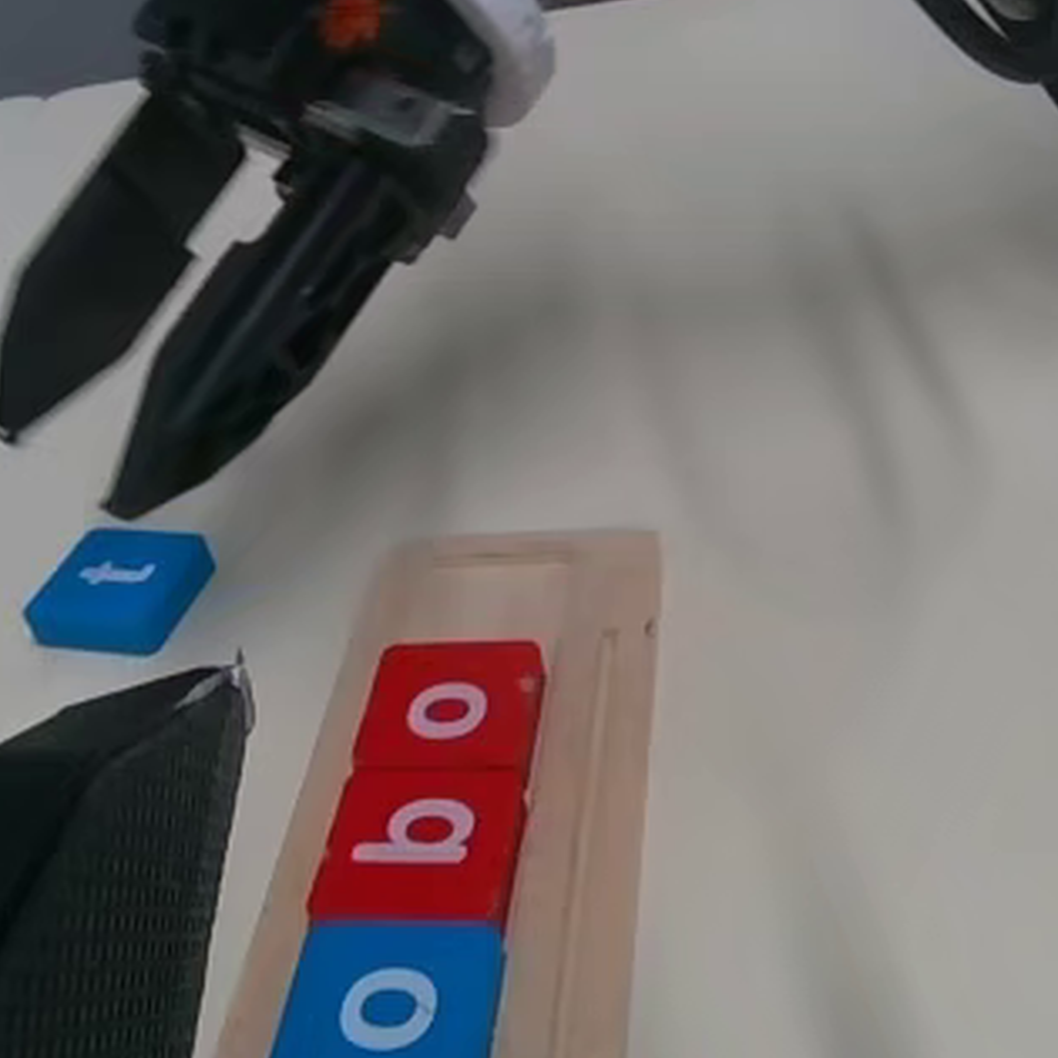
**Question:** In the frame, is the wooden tray located at x=576, y=592 to the right or to the left of the blue tile located at x=119, y=592?
**Answer:** Right.

**Question:** The blue tile located at x=119, y=592 stays where it is. Does the red tile located at x=428, y=838 need to be moved left or right to reach it?
**Answer:** Left.

**Question:** Answer up or down. In the frame, which way is the wooden tray located at x=576, y=592 from the red tile located at x=428, y=838?
**Answer:** Up.

**Question:** Is the red tile located at x=428, y=838 narrow enough to fit between gripper fingers that open to 0.8 inches? Write 1 for yes and 0 for no.
**Answer:** 0

**Question:** Toward the red tile located at x=428, y=838 in the image: is the blue tile located at x=119, y=592 moved up or down?
**Answer:** Down.

